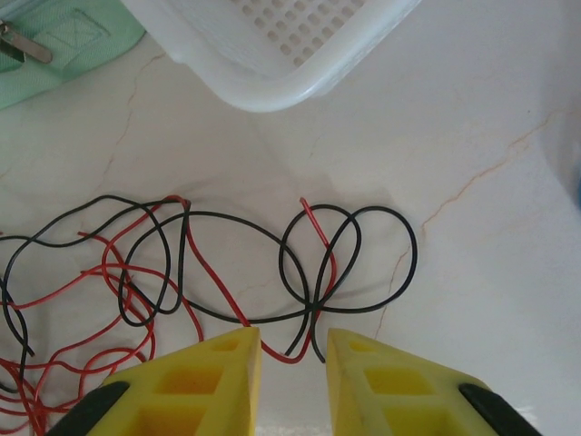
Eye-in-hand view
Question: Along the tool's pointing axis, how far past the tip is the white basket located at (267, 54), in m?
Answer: about 0.216 m

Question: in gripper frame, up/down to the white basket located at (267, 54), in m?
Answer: up by 0.062 m

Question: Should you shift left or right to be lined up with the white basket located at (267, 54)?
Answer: left

